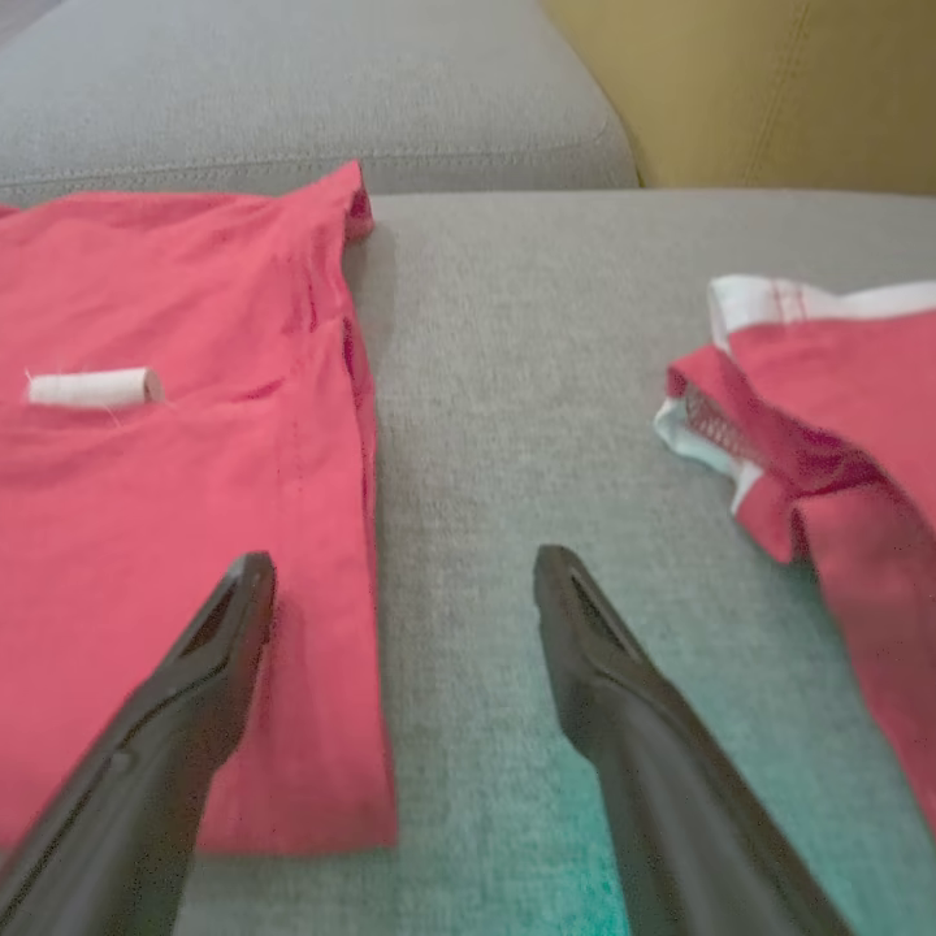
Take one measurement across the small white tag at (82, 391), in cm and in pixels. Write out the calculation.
True size: about 3.1 cm
Edges: (26, 395), (160, 386)
Size in the image = sqrt((160 - 26)^2 + (395 - 386)^2) = 134 px
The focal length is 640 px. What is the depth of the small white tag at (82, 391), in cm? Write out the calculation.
Distance = focal length * true size / size in the image = 640 * 3.1 / 134 = 14.8 cm
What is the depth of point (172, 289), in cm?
19.2
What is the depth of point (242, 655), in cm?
8.8
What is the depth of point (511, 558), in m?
0.128
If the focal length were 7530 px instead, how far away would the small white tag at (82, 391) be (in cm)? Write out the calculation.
Distance = focal length * true size / size in the image = 7530 * 3.1 / 134 = 174.2 cm
